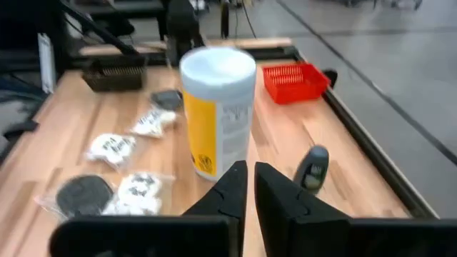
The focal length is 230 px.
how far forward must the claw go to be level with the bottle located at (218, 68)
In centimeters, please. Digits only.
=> 22.0
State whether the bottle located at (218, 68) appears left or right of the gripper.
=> left
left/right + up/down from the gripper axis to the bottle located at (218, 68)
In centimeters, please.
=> 2.5 left, 2.3 up
